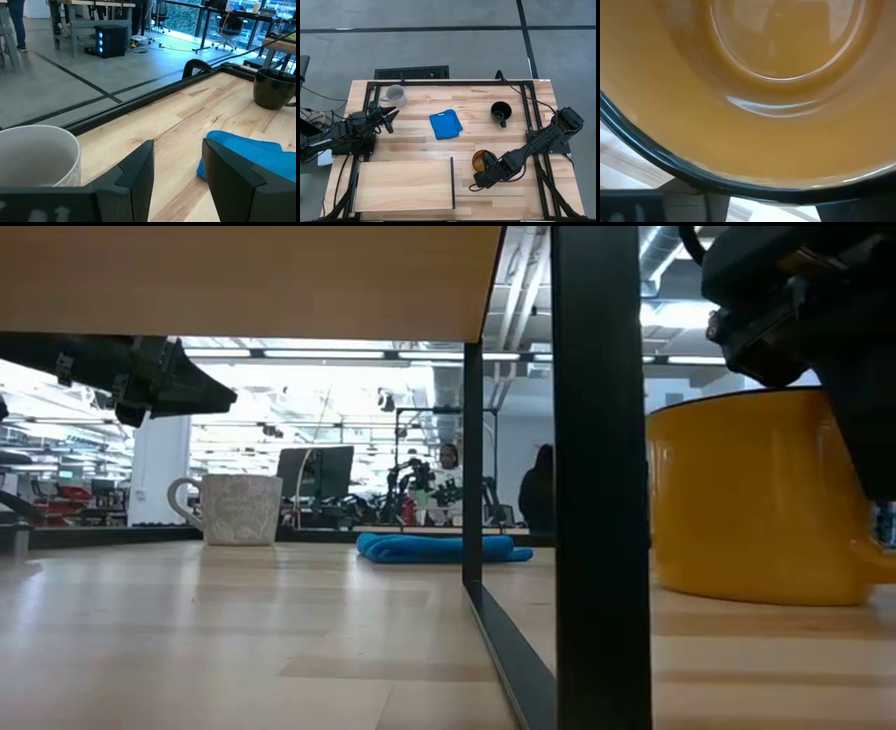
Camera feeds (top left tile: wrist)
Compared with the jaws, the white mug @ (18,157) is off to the left.
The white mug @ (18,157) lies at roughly 0.219 m from the camera.
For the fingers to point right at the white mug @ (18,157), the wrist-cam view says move down.
